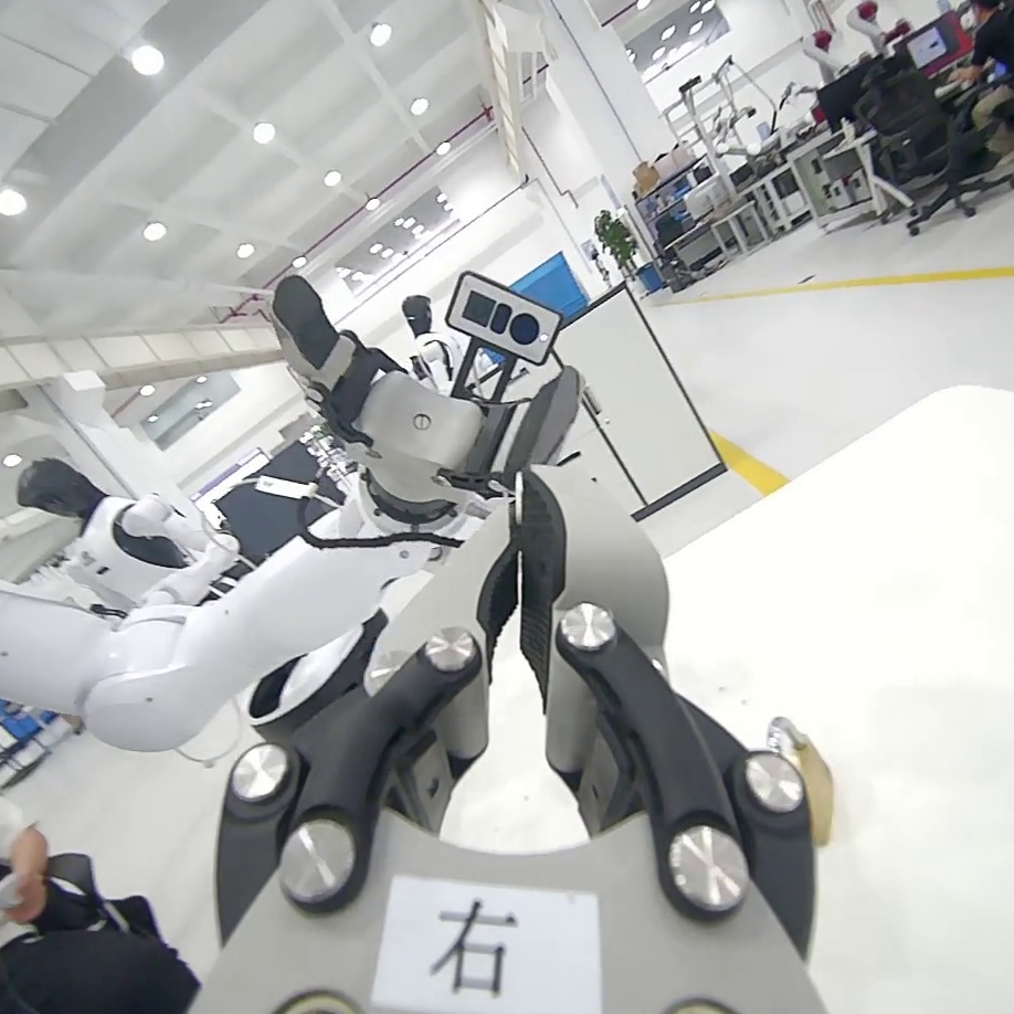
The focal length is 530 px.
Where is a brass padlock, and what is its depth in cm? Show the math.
Pixel: (809, 754)
Opposite edges: (779, 717), (831, 825)
Span in the image = sqrt((831 - 779)^2 + (825 - 717)^2) = 120 px
True span ≈ 6.3 cm
Depth = focal length * true span / span in the image = 530 * 6.3 / 120 = 27.8 cm
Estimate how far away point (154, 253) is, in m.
4.75
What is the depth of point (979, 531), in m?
0.35
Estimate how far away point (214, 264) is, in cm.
552.5
